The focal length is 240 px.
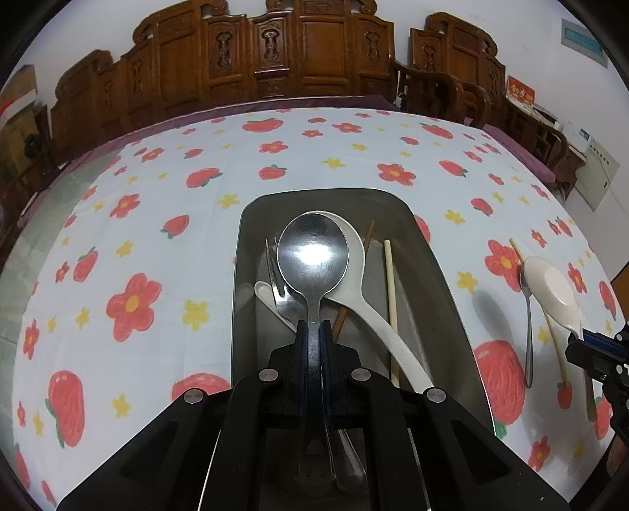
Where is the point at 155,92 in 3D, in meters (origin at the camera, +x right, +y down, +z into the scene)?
(-0.799, -0.877, 0.773)

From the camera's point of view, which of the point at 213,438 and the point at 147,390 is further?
the point at 147,390

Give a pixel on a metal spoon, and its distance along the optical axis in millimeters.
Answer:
[312,256], 146 millimeters

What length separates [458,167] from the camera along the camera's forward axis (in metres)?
0.330

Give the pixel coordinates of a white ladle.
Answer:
(365,307)

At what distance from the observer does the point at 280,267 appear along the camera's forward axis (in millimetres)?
147

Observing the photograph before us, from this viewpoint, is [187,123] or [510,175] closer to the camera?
[510,175]

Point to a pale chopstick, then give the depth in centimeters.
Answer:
[390, 298], 17.6 centimeters

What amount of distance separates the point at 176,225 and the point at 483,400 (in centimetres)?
30.6

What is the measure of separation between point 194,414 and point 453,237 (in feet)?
0.871

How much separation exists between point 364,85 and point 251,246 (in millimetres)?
1173

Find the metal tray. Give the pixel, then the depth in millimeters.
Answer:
(440, 283), 134 millimeters

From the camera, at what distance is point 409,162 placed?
323mm

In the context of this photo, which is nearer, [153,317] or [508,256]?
[153,317]

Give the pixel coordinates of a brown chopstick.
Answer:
(367, 238)

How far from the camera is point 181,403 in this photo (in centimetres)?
6.1

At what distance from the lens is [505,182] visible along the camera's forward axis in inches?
12.77

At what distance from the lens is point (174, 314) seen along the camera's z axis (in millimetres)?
172

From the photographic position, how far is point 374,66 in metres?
0.844

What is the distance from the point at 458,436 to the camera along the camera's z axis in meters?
0.049

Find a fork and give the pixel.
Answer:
(287, 305)

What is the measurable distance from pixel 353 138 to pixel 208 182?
24.5 centimetres

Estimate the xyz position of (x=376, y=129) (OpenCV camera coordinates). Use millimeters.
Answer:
(119, -264, 399)
